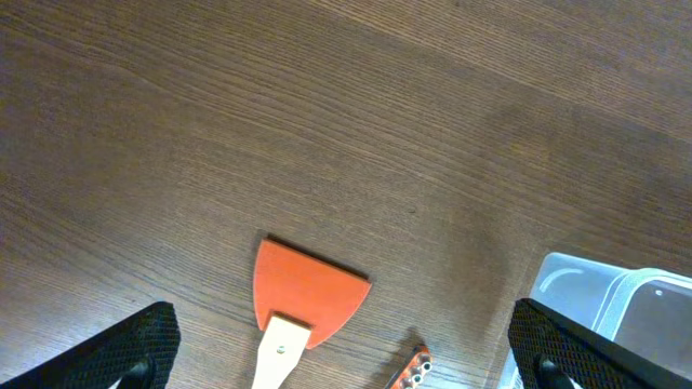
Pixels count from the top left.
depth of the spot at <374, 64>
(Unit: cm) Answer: Approx. 29.0cm.
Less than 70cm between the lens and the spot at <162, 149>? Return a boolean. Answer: True
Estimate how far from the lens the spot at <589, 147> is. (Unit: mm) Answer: Approx. 294mm.
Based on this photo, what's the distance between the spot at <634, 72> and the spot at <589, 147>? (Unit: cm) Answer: Approx. 7.2cm.
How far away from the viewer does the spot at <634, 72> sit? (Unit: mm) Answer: Approx. 291mm.
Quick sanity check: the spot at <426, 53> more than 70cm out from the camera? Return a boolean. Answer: False
